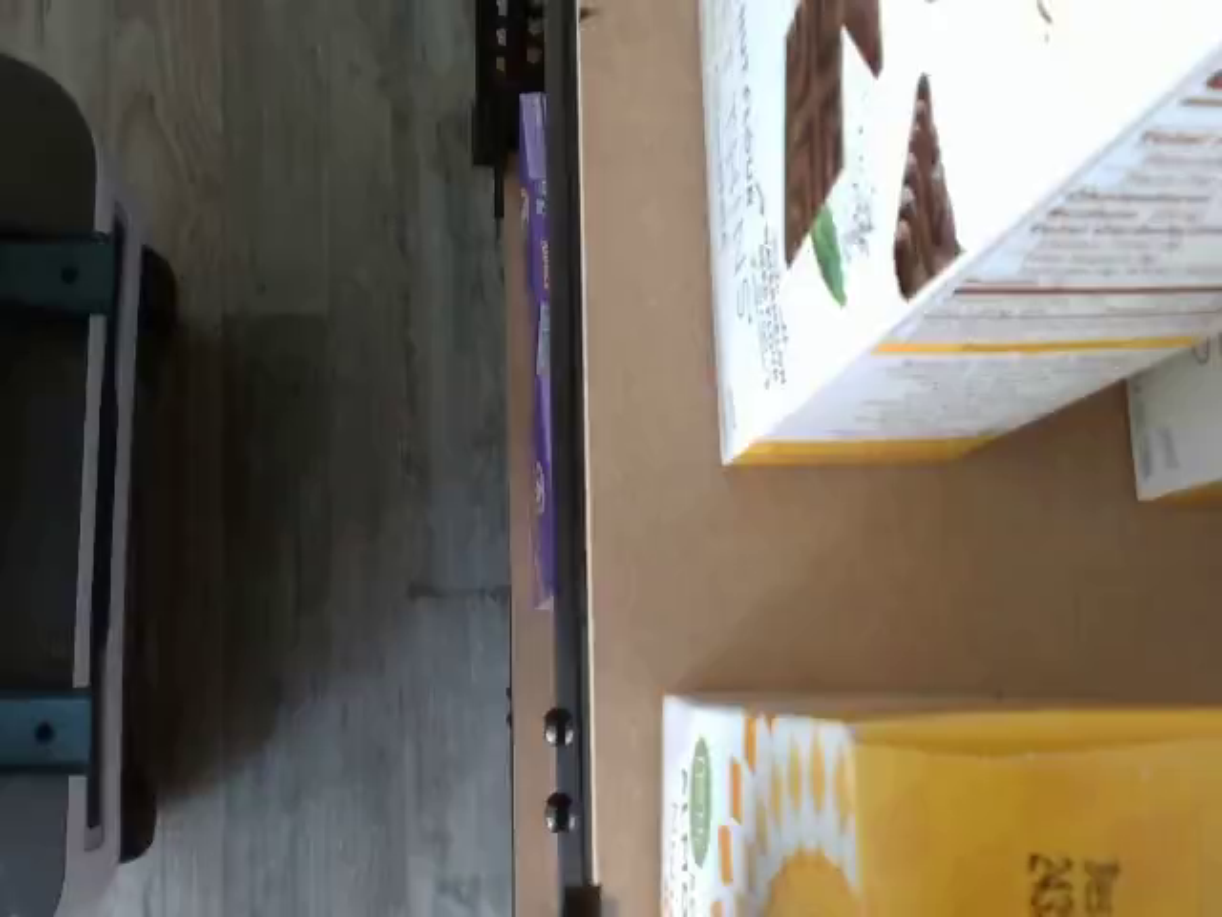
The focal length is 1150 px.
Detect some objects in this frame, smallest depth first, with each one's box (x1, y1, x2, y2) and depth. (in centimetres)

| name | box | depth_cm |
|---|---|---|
| yellow cardboard box | [663, 697, 1222, 917] | 10.7 |
| white cardboard box | [701, 0, 1222, 464] | 12.7 |
| white cardboard box | [1128, 336, 1222, 502] | 24.1 |
| gray plastic cart | [0, 57, 174, 917] | 59.8 |
| purple box | [519, 94, 556, 608] | 72.6 |

